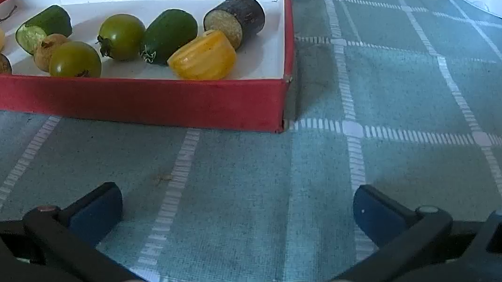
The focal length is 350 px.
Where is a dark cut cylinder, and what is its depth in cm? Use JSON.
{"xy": [238, 16], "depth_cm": 24.1}
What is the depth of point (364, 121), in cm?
20.0
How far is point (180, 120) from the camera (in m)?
0.19
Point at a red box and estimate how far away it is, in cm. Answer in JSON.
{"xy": [249, 101], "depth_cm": 17.7}
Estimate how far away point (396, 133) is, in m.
0.19
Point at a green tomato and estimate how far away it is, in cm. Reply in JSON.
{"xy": [74, 58], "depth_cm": 20.0}
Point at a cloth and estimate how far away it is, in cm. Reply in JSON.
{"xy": [416, 95], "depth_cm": 22.2}
